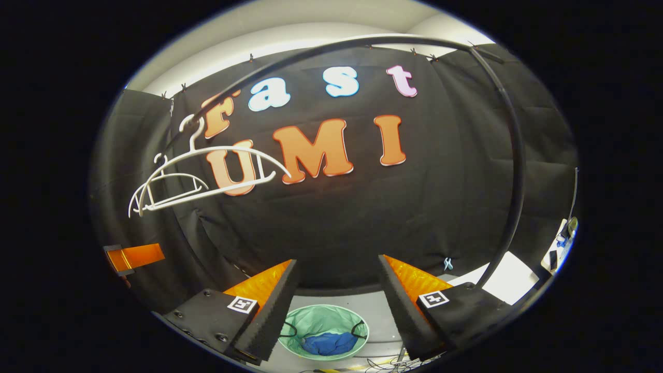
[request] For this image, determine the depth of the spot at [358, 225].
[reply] 94 centimeters
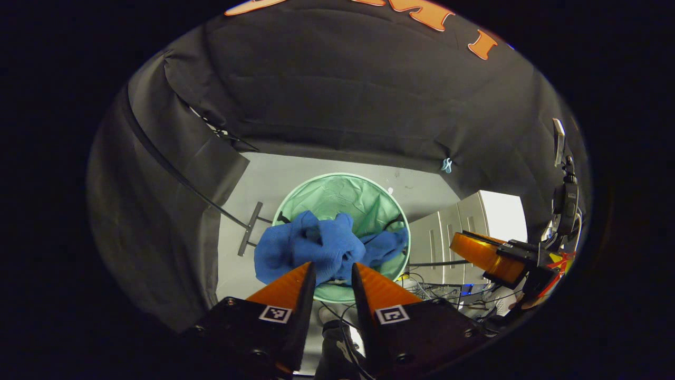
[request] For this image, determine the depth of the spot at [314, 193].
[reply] 44 centimeters
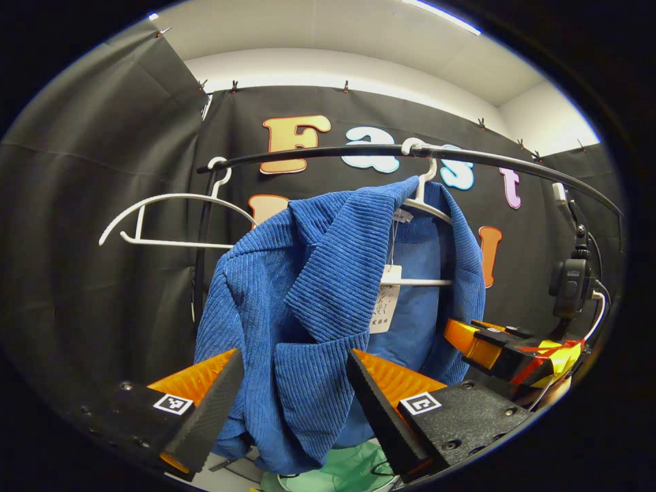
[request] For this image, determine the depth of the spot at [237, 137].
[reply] 77 centimeters
